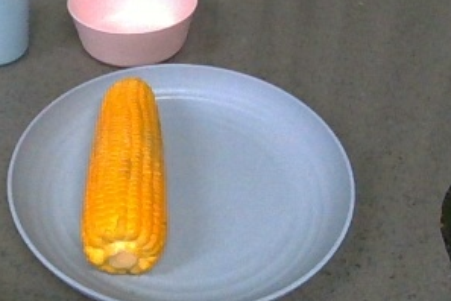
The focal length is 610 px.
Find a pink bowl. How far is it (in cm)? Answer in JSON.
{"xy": [131, 12], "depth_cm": 59.9}
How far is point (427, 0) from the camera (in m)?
0.637
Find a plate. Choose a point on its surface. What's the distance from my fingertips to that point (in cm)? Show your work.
Where the fingertips would meet: at (187, 200), depth: about 10.0 cm
Plate: at (258, 172), depth: about 42.1 cm
Ahead = object depth - fingertip depth = 42.1 - 10.0 = 32.1 cm
Right of the fingertips: about 7.5 cm
Down from the fingertips: about 5.2 cm
Distance = sqrt(ahead^2 + right^2 + down^2) = sqrt(32.1^2 + 7.5^2 + 5.2^2) = 33.4 cm
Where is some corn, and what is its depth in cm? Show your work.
Location: (125, 202)
Edges: (87, 175), (164, 175)
Size in pixels = 164 - 87 = 77 px
True size: about 4.7 cm
Distance = focal length * true size / size in pixels = 610 * 4.7 / 77 = 37.2 cm
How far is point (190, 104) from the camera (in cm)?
47.9
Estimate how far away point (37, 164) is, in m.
0.412
